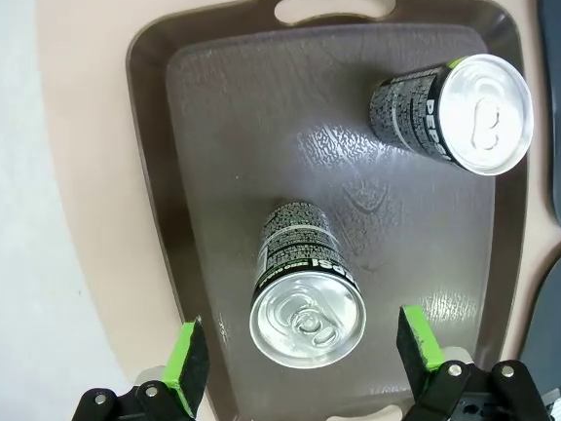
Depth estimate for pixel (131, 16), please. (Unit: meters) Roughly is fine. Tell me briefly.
Pixel (131, 16) appears at a camera distance of 0.21 meters.
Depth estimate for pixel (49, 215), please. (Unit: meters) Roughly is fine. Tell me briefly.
Pixel (49, 215) appears at a camera distance of 0.25 meters.
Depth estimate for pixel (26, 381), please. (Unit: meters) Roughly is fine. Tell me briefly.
Pixel (26, 381) appears at a camera distance of 0.31 meters.
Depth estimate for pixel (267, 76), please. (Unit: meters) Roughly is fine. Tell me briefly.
Pixel (267, 76) appears at a camera distance of 0.23 meters.
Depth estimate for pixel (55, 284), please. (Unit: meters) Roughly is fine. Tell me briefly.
Pixel (55, 284) appears at a camera distance of 0.27 meters.
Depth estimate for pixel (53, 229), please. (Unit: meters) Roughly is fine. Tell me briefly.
Pixel (53, 229) appears at a camera distance of 0.26 meters.
